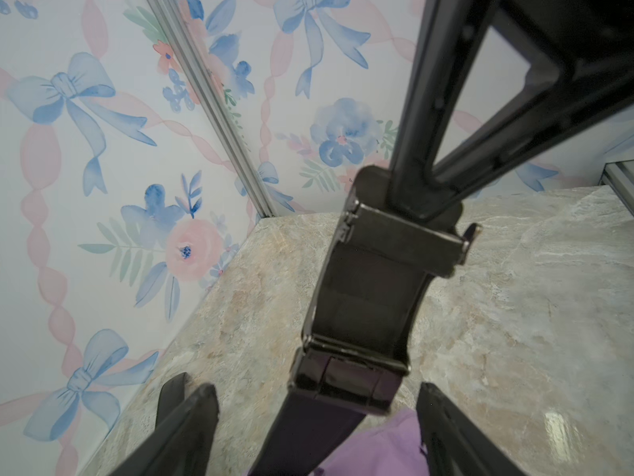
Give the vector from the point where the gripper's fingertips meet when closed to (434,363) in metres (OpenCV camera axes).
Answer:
(0.140, 0.090, 0.222)

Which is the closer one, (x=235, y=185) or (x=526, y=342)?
(x=526, y=342)

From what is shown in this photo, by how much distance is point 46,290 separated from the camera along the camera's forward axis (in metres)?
0.37

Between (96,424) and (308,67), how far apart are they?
26.58 inches

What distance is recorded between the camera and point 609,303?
301mm

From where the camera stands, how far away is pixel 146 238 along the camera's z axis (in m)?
0.49

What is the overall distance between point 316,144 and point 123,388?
22.62 inches

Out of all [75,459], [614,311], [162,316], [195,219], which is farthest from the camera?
[195,219]

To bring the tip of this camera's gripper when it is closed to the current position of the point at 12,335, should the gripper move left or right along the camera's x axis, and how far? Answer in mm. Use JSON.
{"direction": "left", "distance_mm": 388}

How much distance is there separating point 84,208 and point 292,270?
0.35m

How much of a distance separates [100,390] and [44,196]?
0.28 meters

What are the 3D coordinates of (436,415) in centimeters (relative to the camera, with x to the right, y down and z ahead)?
(3.6, 5.0, 7.9)

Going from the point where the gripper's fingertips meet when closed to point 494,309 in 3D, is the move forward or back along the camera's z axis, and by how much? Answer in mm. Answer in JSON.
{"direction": "forward", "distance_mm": 245}

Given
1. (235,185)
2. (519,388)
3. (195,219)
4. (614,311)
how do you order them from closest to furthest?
(519,388) < (614,311) < (195,219) < (235,185)

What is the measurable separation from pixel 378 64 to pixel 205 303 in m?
0.54

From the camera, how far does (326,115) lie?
0.57m

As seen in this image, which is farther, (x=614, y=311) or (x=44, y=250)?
(x=44, y=250)

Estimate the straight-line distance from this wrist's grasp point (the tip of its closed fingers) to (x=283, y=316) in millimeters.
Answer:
367

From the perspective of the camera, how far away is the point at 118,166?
1.505 ft

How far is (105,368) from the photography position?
1.385 feet

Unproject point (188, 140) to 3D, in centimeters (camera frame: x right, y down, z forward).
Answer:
(-27.8, -19.8, 58.2)

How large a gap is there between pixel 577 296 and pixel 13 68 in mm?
765

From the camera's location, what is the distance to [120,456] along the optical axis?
36.4 cm

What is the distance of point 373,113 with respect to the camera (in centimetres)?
53.9

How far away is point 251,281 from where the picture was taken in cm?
54.8

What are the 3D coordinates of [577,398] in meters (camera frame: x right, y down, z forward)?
(0.252, 0.145, 0.252)
